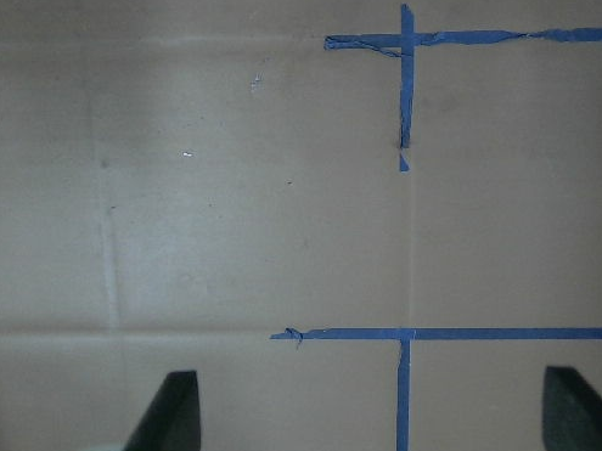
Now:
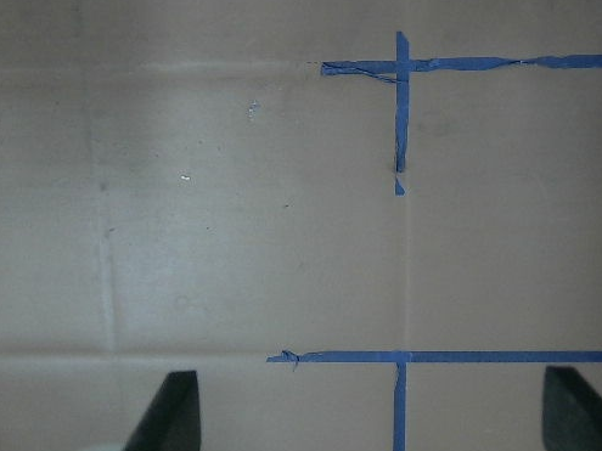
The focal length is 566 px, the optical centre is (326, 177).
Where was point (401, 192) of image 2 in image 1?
[406, 169]
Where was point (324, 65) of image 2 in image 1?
[327, 38]
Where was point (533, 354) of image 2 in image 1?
[538, 331]
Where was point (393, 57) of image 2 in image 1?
[398, 31]
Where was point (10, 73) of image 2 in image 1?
[9, 48]
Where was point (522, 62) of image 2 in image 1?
[528, 36]
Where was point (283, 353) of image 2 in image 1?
[287, 330]
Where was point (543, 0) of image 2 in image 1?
out of view
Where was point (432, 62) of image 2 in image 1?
[437, 36]
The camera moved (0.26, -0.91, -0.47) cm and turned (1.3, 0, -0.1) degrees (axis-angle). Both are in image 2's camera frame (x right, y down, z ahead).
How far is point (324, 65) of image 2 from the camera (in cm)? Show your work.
Match in image 1: (327, 38)
Lens distortion: small
Corrected for the turn = (327, 38) rotated by (-1.3, 0, 0.1) degrees = (327, 52)
Disparity in y = 52 − 65 = -13 px
Pixels from centre = 52 − 177 = -125 px
Depth = (focal length × move down − pixels from centre × move ahead) ÷ disparity = (566 × (-0.91) − (-125) × (-0.47)) ÷ (-13) = (-515.06 − 58.75) ÷ (-13) = -573.81 ÷ (-13) = 44.1 cm
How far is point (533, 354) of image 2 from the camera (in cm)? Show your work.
Match in image 1: (538, 331)
Lens distortion: small
Corrected for the turn = (538, 331) rotated by (-1.3, 0, 0.1) degrees = (539, 345)
Disparity in y = 345 − 354 = -9 px, too small to triangulate
Estimated depth ≈ 47.3 cm
